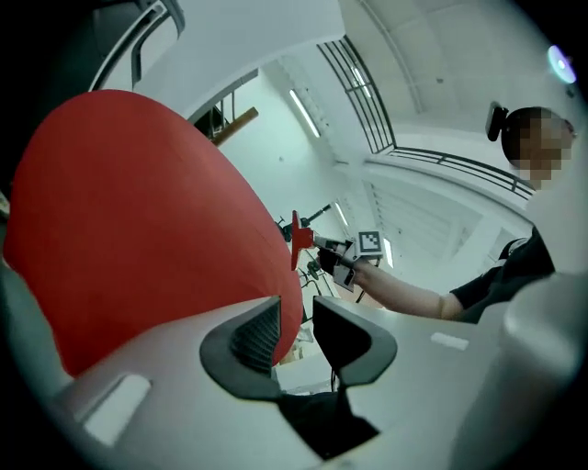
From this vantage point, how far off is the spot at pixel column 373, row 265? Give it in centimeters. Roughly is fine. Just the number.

31

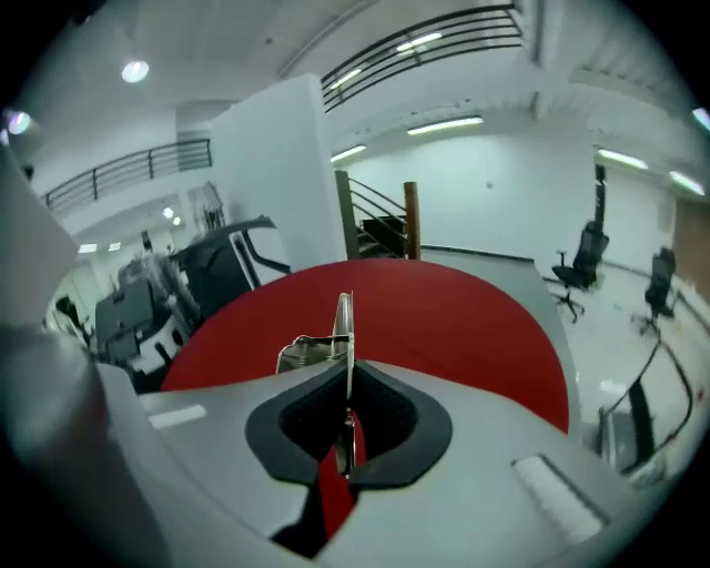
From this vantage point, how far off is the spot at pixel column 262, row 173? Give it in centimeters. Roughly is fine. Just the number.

131

